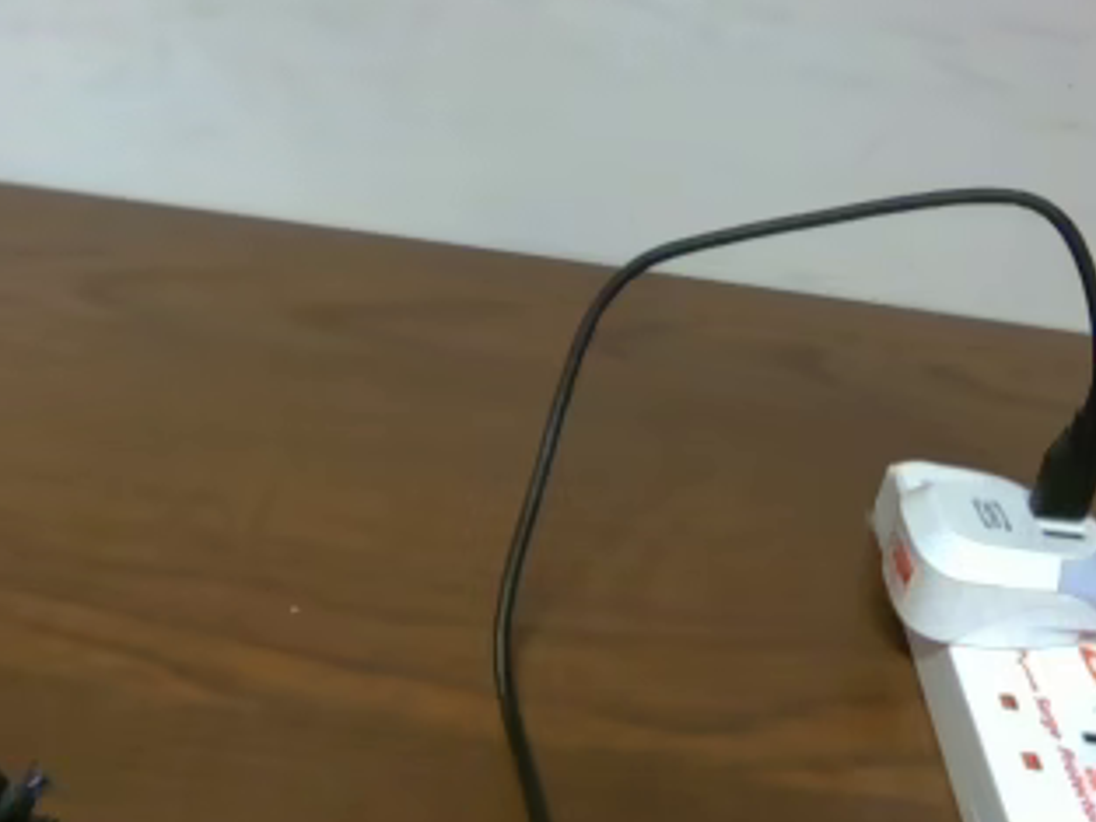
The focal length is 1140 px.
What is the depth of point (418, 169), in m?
0.600
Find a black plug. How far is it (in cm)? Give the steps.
Location: (1069, 480)
Endpoints: (1053, 520), (1094, 412)
Size in pixels = sqrt((1094 - 1053)^2 + (520 - 412)^2) = 116 px
Actual size ≈ 3.6 cm
Distance from the camera = focal length * actual size / size in pixels = 1140 * 3.6 / 116 = 35.4 cm
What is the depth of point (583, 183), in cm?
59.7
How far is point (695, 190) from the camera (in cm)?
59.6
